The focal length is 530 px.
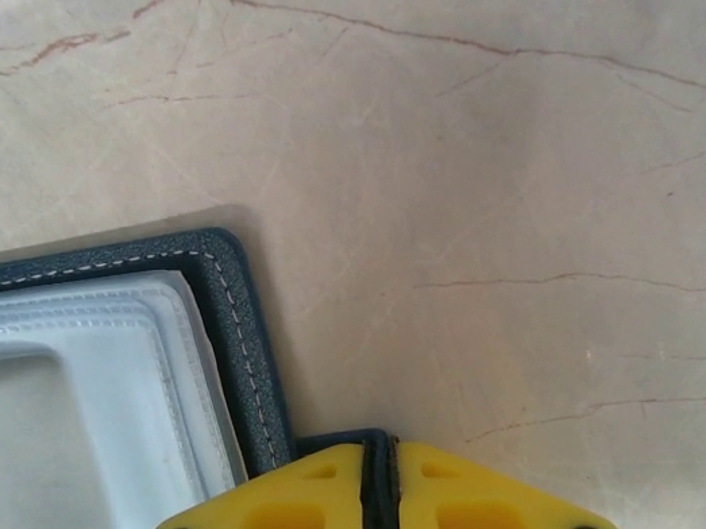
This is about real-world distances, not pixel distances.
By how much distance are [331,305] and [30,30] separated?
2.39 inches

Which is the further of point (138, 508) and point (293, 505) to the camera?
point (138, 508)

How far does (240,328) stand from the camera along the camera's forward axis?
8.5cm

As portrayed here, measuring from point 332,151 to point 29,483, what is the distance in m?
0.08

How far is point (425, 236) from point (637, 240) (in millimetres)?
31

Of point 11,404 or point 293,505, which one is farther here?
point 11,404

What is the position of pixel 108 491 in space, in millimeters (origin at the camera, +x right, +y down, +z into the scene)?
(-44, 41, 95)

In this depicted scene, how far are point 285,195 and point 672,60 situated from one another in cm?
5.7

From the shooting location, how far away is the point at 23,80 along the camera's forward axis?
0.08 meters

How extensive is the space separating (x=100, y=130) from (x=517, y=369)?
7.6 centimetres

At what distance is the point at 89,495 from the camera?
0.10 meters

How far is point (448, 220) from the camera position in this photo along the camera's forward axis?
0.08 m

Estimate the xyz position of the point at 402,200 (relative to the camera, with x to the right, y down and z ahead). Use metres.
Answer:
(0.008, -0.010, 0.079)

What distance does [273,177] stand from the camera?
81mm

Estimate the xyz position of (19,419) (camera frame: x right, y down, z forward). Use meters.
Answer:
(-0.059, 0.027, 0.094)

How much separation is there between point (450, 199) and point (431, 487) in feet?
0.14

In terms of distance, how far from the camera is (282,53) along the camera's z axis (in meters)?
0.08

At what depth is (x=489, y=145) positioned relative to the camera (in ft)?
0.25

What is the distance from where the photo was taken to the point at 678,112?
7.1 centimetres

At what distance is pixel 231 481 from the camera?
89mm
